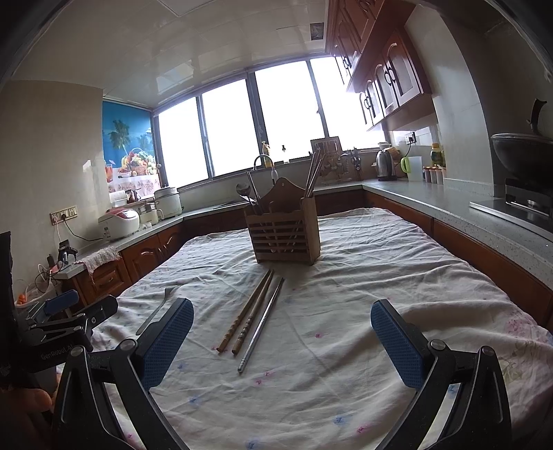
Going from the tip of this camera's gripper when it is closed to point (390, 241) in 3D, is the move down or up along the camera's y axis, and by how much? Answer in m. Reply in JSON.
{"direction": "up", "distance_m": 0.027}

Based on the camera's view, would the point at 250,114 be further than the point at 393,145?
Yes

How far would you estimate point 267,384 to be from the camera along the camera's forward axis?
0.176m

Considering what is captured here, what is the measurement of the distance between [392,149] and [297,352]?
1.898 metres

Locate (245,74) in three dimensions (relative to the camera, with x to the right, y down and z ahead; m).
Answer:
(-0.391, -1.816, 1.850)

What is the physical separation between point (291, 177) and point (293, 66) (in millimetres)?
1328

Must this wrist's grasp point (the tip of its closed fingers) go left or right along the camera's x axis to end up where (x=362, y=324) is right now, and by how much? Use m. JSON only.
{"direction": "right", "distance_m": 0.099}

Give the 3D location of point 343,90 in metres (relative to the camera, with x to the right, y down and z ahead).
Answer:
(0.652, -1.533, 1.769)

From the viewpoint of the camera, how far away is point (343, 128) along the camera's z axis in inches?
75.67

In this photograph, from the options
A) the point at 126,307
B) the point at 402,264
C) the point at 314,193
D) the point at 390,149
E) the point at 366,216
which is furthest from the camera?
the point at 390,149

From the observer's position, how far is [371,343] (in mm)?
193

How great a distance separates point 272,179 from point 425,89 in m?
1.446

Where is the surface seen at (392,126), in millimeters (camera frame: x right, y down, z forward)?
(987, -985, 1511)

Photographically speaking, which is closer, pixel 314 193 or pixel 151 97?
pixel 314 193

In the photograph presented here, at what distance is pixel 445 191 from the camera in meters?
0.639

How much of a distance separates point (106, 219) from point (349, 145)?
7.415ft

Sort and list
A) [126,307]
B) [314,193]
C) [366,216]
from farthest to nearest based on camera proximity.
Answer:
1. [314,193]
2. [366,216]
3. [126,307]

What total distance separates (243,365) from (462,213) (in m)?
0.542

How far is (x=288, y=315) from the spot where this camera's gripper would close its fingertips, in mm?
175

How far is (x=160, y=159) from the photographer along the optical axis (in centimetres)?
224.3

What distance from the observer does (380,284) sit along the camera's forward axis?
30.5 centimetres

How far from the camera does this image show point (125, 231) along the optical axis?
1.236 metres

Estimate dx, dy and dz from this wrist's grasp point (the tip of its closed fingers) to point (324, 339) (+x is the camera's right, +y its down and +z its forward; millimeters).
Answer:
(49, 82, 95)

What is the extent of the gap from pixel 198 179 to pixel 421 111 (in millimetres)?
2299

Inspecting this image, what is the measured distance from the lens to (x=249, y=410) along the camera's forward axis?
14.6 cm

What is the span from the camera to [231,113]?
80.88 inches
